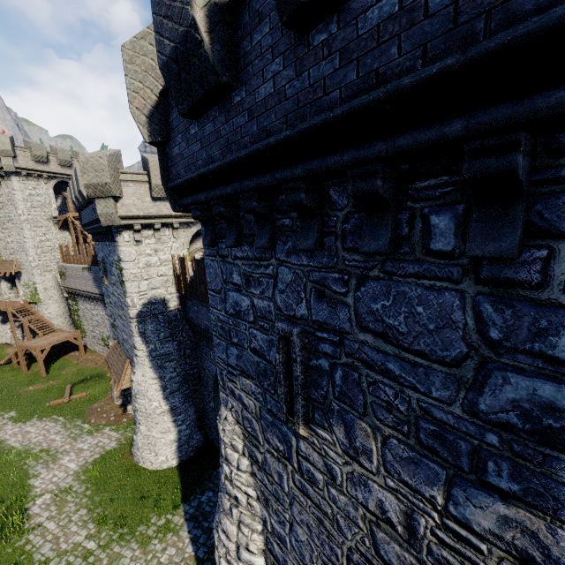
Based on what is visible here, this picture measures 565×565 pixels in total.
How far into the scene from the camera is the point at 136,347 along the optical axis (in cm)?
1572

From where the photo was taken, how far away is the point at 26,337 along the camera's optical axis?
101 feet

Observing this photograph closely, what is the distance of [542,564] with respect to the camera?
7.77 feet

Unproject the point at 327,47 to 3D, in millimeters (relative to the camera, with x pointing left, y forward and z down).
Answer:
(-411, 2557, -2129)

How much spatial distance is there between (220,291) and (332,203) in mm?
3608

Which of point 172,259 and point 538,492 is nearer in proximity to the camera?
point 538,492

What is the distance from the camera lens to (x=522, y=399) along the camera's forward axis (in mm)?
2283

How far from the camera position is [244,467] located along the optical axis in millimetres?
6578

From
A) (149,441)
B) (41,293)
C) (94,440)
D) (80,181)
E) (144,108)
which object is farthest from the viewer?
(41,293)

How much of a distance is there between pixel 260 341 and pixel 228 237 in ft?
6.63

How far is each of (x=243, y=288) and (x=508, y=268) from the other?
409 centimetres

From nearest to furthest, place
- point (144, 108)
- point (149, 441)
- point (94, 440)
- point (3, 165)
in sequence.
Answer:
point (144, 108)
point (149, 441)
point (94, 440)
point (3, 165)

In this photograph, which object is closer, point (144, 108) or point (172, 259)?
point (144, 108)

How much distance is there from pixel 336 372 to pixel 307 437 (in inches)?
60.5

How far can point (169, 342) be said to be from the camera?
16.4 meters

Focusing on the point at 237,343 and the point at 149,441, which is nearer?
the point at 237,343

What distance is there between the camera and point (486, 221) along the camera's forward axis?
2160 millimetres

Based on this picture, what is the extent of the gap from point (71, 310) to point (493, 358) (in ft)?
139

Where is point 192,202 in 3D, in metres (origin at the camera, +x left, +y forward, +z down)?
(1.76, 5.55, -1.57)

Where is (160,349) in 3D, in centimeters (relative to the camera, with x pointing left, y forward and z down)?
(695, 1605, 379)

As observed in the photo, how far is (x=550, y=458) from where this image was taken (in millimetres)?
2205

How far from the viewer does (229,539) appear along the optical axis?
23.7 feet

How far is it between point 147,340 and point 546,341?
1680cm
